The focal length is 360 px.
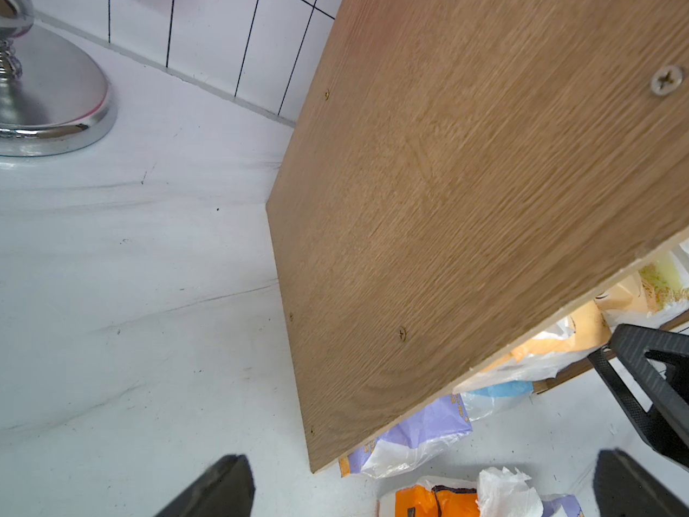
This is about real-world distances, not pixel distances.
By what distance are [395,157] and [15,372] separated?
270mm

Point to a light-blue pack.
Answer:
(499,389)

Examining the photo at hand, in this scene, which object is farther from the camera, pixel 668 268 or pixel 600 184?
pixel 668 268

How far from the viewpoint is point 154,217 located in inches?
14.44

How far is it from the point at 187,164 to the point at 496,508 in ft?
1.349

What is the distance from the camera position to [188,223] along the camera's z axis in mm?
377

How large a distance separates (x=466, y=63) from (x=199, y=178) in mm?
320

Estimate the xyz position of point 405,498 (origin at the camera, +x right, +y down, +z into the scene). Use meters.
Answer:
(0.048, 0.170, 0.271)

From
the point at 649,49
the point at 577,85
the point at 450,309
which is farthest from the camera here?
the point at 450,309

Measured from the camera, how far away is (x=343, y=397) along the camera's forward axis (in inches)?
9.82

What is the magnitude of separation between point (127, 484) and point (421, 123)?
0.276m

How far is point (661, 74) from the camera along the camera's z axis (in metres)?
0.091

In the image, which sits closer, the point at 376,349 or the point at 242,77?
the point at 376,349

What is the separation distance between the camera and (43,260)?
31.1 cm

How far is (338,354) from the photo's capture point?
26.0cm

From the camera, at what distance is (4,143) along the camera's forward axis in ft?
1.112

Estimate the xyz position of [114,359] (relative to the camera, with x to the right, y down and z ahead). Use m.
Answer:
(-0.160, 0.068, 0.292)

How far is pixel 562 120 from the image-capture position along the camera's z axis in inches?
4.68
